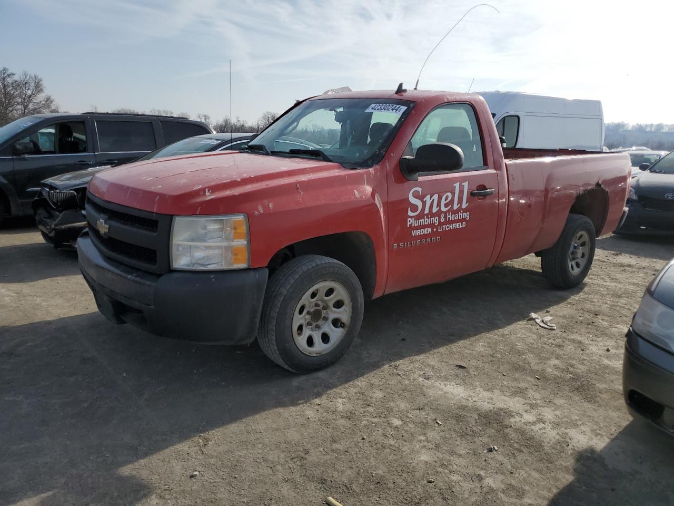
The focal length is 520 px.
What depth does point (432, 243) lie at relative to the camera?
3.96 m

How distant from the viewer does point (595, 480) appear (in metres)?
2.55

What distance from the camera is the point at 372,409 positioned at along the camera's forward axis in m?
3.10

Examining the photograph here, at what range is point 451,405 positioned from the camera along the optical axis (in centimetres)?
316

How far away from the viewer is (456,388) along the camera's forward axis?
3371mm

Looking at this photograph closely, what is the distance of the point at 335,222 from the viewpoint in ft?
10.9

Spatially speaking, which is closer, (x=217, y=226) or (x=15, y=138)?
(x=217, y=226)

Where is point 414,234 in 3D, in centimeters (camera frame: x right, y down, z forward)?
(57, -13, 382)

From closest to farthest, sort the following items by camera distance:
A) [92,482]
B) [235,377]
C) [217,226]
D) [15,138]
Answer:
[92,482] < [217,226] < [235,377] < [15,138]

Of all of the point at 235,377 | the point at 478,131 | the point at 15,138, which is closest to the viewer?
the point at 235,377

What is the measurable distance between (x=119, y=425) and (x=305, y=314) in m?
1.25

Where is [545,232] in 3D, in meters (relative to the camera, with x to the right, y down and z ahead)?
(2.02, -0.20, 5.02)

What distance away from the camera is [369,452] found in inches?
106

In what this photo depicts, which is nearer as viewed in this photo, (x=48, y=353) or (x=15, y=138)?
(x=48, y=353)

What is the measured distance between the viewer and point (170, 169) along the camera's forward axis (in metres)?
3.50

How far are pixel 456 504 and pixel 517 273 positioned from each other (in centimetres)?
427

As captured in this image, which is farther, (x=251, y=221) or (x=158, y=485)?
(x=251, y=221)

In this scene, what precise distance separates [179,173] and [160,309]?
0.93 meters

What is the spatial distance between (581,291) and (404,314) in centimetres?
227

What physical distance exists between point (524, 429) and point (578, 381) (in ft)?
2.82

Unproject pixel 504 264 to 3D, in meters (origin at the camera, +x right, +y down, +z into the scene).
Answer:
(2.15, 0.15, 6.66)

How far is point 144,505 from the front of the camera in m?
2.29

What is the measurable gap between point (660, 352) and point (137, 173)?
3.22 meters
